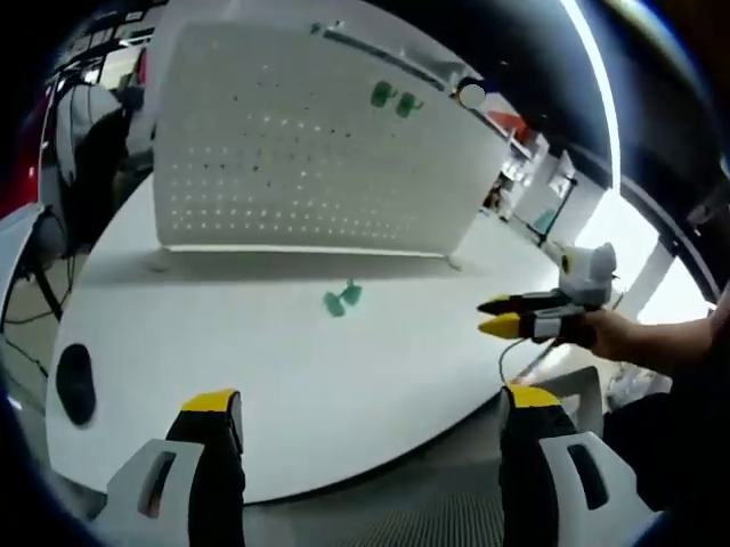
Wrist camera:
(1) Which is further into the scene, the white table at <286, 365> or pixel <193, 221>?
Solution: Pixel <193, 221>.
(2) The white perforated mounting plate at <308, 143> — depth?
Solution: It's about 0.317 meters away.
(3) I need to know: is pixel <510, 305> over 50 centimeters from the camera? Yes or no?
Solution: no
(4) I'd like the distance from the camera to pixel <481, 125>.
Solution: Close to 0.409 meters.
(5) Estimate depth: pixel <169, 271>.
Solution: 0.290 meters from the camera.
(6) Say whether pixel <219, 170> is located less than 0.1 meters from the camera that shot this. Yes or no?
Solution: no
